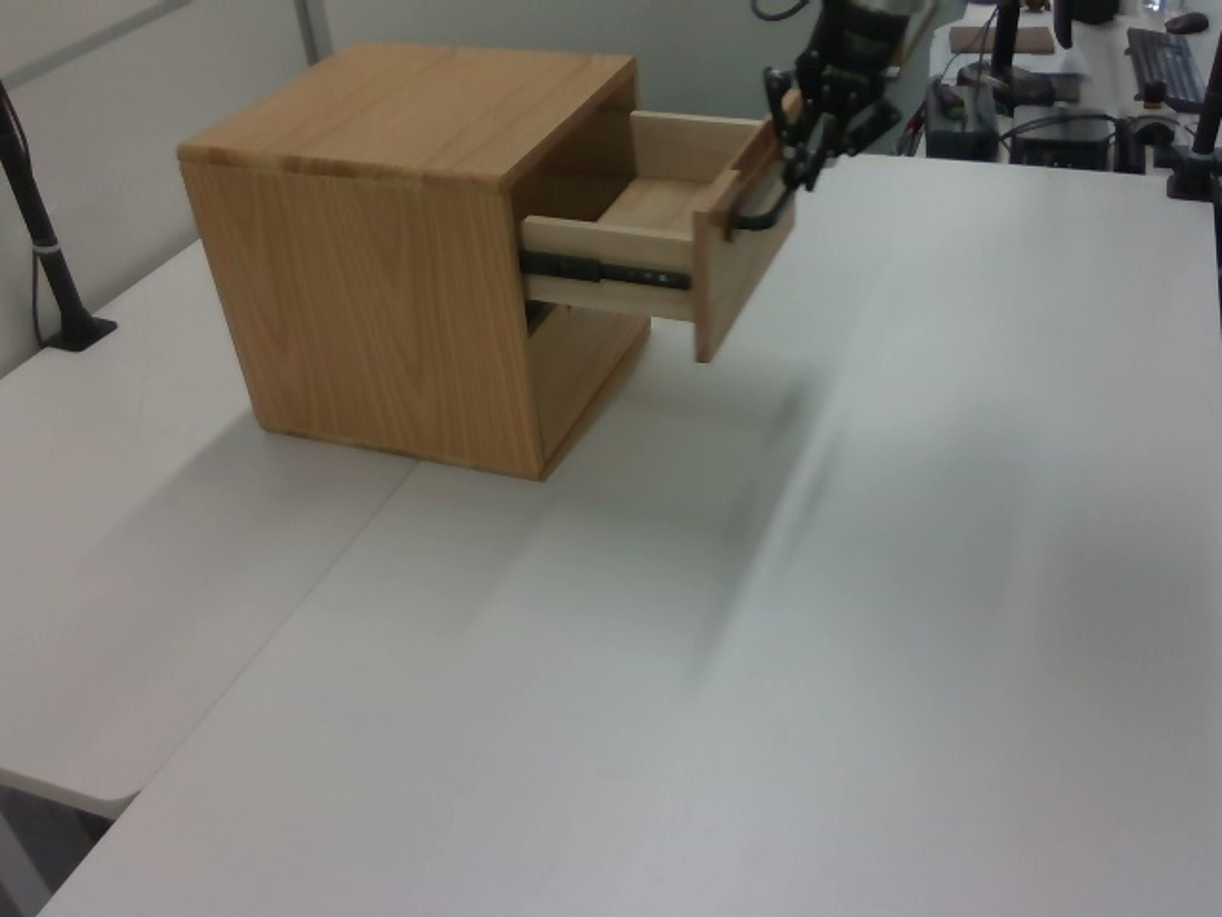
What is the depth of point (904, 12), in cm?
97.1
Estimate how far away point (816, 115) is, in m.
1.054
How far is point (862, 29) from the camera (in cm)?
98.4
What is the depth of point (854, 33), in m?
0.987
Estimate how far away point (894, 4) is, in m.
0.964
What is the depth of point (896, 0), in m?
0.962
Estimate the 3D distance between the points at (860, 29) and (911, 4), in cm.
4.5
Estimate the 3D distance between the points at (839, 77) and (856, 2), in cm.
7.1
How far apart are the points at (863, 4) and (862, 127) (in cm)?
13.5
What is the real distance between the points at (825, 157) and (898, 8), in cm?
15.5
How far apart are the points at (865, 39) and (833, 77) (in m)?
0.054
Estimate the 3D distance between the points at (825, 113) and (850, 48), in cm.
7.4
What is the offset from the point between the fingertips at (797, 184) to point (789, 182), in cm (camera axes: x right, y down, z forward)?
-0.9, 0.1, -1.3
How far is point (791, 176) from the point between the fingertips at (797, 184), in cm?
1.9
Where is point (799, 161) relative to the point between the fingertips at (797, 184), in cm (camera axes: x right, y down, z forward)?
-0.3, -1.5, -2.7
